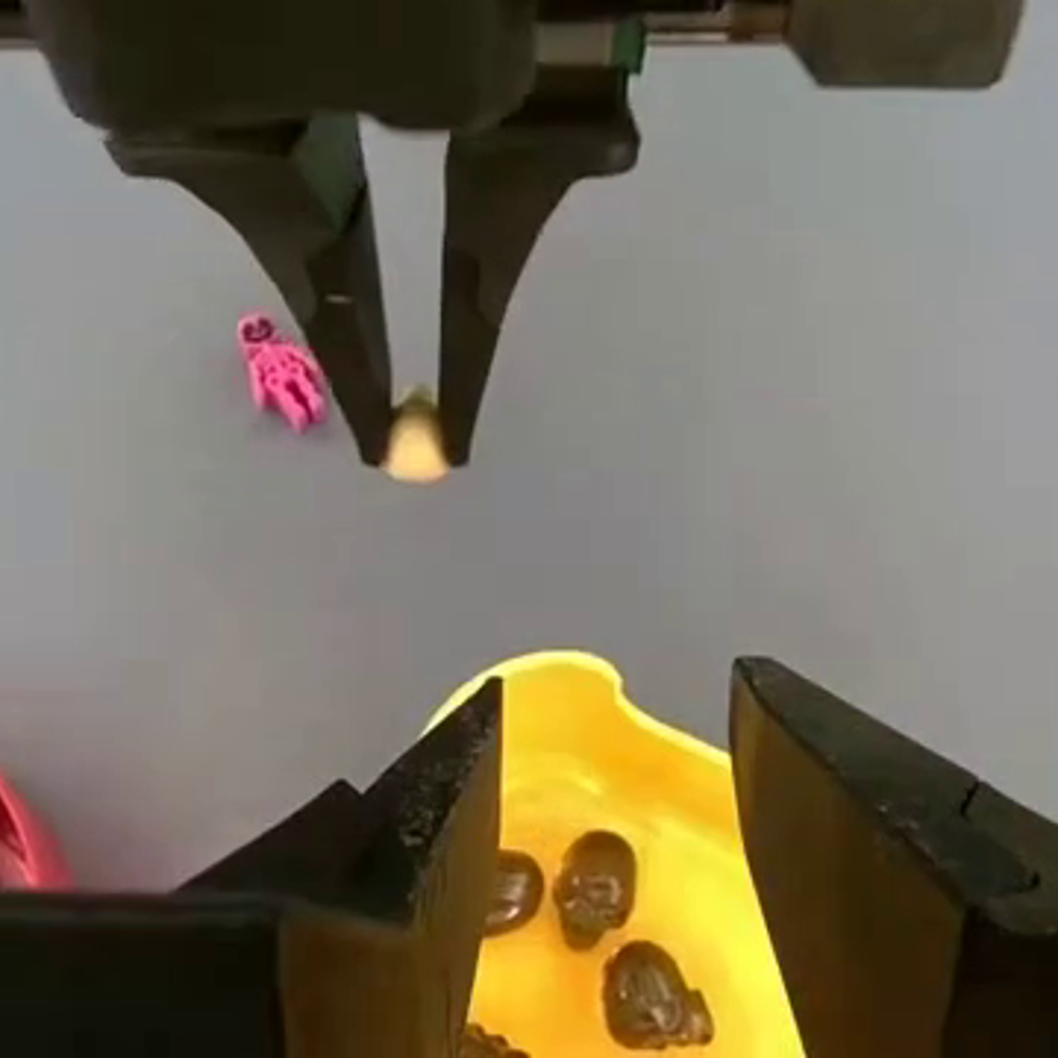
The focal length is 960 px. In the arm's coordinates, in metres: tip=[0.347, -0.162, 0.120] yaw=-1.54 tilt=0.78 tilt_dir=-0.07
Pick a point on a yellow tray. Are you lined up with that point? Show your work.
Yellow tray: at (556, 747)
Spot straight below the gripper: (496, 839)
Error right in the image ≈ 0.011 m
Error up in the image ≈ 0.017 m
Image right, in the arm's axes = (cos(yaw), sin(yaw)) = (cos(-1.54), sin(-1.54)) = (0.031, -1.000)
Image up, in the arm's axes = (-sin(yaw), cos(yaw)) = (1.000, 0.031)
Move = error right · image right + error up · image up = 0.011 · (0.031, -1.000) + 0.017 · (1.000, 0.031) = (0.017, -0.010) m
Target = tip + move = (0.347, -0.162) + (0.017, -0.010) = (0.364, -0.172) m
Distance to move = √(0.017² + (-0.010)²) = 0.01972 m
Lined up (within 0.02 m)? 0.01972 < 0.02, so yes
